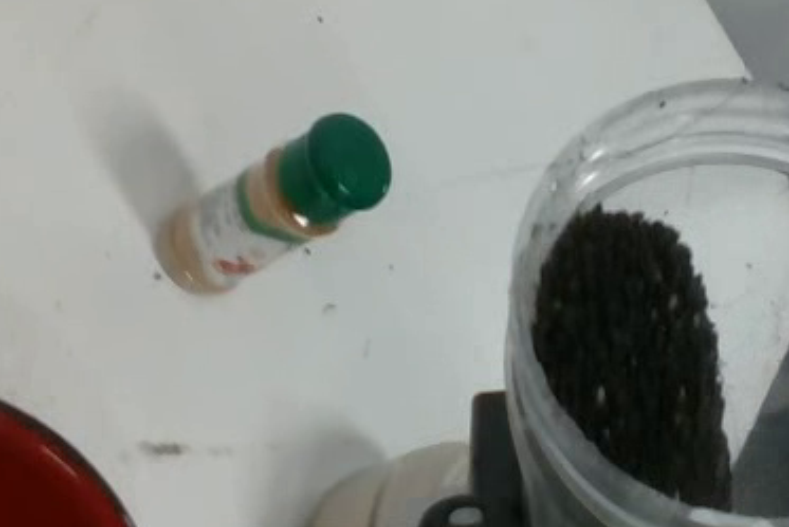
Operator: How wide is the green-capped spice bottle at pixel (288,200), for grasping purposes? No need to be exact.
Robot: 3 cm
Operator: How wide does the green cap at pixel (331,168) measure? No need to be exact.
Robot: 4 cm
Operator: What distance is the green-capped spice bottle at pixel (288,200) from the camera at? No need to be exact.
Robot: 45 cm
